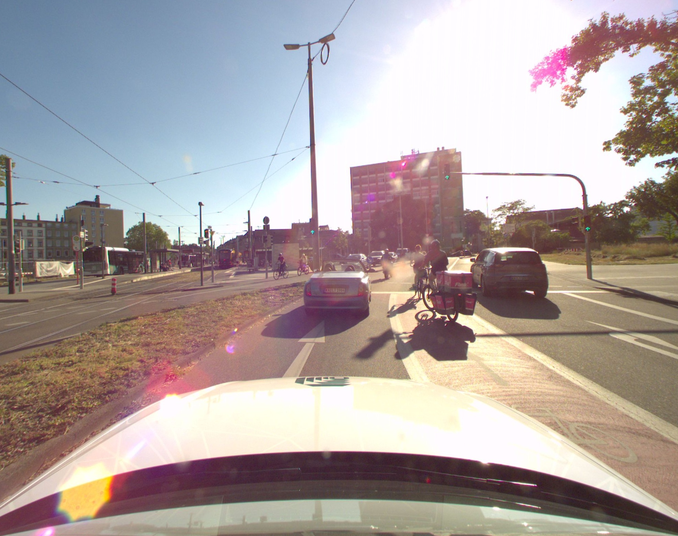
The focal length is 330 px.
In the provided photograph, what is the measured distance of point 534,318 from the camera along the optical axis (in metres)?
7.82

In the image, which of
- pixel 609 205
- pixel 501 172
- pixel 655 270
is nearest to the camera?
pixel 501 172

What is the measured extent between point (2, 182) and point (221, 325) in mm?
57954

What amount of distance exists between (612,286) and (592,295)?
249 centimetres

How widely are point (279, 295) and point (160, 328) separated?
5108 mm

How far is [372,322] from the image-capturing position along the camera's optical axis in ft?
24.8

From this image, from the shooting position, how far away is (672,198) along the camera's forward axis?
1501cm

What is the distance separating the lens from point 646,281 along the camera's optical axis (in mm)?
14724

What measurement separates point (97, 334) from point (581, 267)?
2742 cm

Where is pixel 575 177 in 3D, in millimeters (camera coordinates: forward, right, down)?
(17211, 11749, -4529)

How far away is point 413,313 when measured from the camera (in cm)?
857

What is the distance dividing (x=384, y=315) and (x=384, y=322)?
680 millimetres

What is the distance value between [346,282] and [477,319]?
10.0ft

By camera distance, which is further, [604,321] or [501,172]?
[501,172]

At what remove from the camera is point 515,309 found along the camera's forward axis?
900 cm

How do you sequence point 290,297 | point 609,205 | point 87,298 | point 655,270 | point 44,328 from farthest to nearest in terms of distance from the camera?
point 609,205 → point 655,270 → point 87,298 → point 290,297 → point 44,328

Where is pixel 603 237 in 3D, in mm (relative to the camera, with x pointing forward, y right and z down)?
(73769, 55552, -6692)

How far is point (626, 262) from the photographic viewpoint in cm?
2480

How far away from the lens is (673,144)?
13645 millimetres

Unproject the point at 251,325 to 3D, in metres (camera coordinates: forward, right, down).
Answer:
(7.02, -1.92, 1.21)

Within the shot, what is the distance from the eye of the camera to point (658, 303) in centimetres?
981

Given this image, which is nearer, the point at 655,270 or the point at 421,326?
the point at 421,326

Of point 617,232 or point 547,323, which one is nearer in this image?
point 547,323
